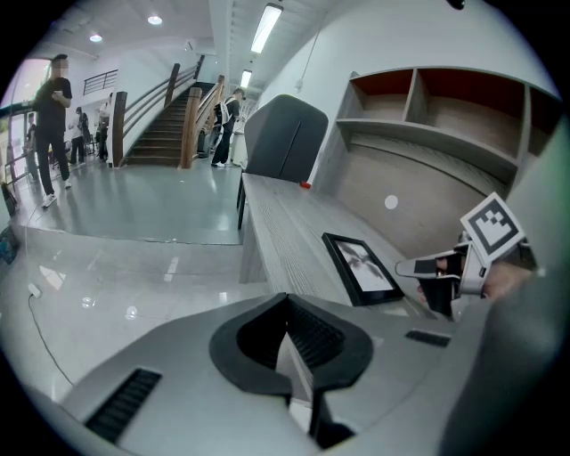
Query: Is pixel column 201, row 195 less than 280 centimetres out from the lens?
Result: yes
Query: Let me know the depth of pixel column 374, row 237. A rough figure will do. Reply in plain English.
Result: The camera is separated from pixel column 374, row 237 by 37 centimetres.
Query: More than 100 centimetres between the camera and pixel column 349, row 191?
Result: no
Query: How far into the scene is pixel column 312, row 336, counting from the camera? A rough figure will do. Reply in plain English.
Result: The estimated depth of pixel column 312, row 336 from the camera is 7 centimetres.
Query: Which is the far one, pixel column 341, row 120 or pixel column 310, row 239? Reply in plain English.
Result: For pixel column 341, row 120 versus pixel column 310, row 239, the deeper object is pixel column 341, row 120.
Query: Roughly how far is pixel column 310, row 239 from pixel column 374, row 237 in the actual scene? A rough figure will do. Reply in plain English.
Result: The real-world distance between pixel column 310, row 239 and pixel column 374, row 237 is approximately 25 centimetres.
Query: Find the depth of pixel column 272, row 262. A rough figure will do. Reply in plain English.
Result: The z-distance from the camera to pixel column 272, row 262 is 18 centimetres.
